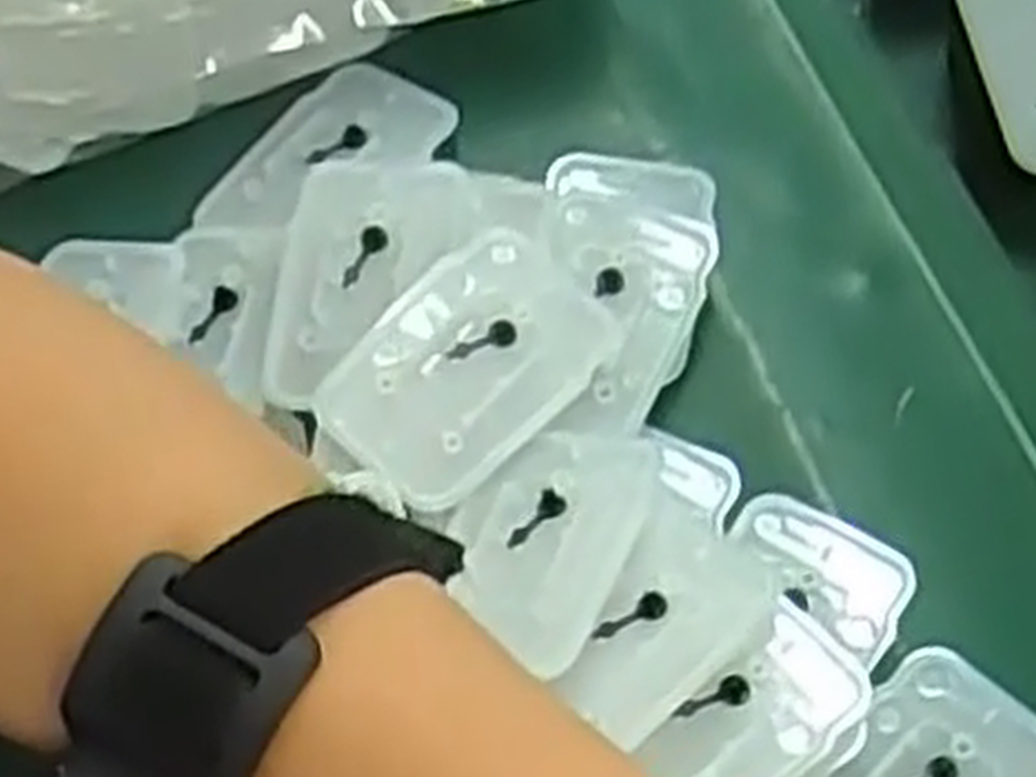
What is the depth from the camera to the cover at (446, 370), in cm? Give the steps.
Edges: (354, 468), (571, 270)
Actual size across the line of sight ≈ 6.8 cm
Size in pixels = √((571 - 354)² + (468 - 270)²) = 294 px
Focal length ≈ 1620 px
Depth = focal length × actual size / size in pixels = 1620 × 6.8 / 294 = 37.5 cm
